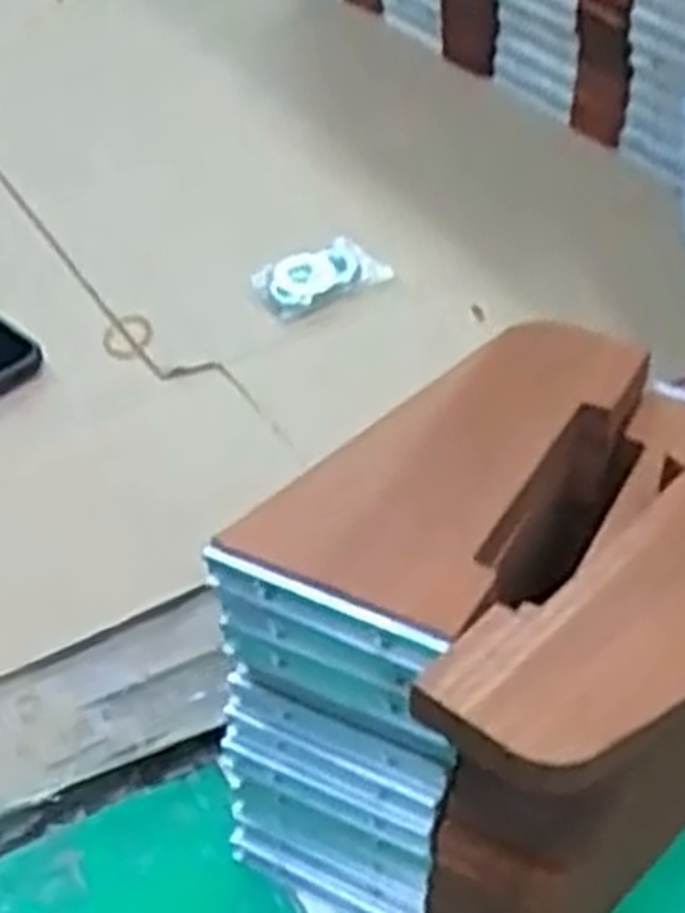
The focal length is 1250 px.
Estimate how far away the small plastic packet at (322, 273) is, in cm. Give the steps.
Edge pixels: (260, 301), (372, 256)
True size ≈ 7.0 cm
Size in pixels = sqrt((372 - 260)^2 + (301 - 256)^2) = 121 px
Depth = focal length * true size / size in pixels = 1250 * 7.0 / 121 = 72.3 cm
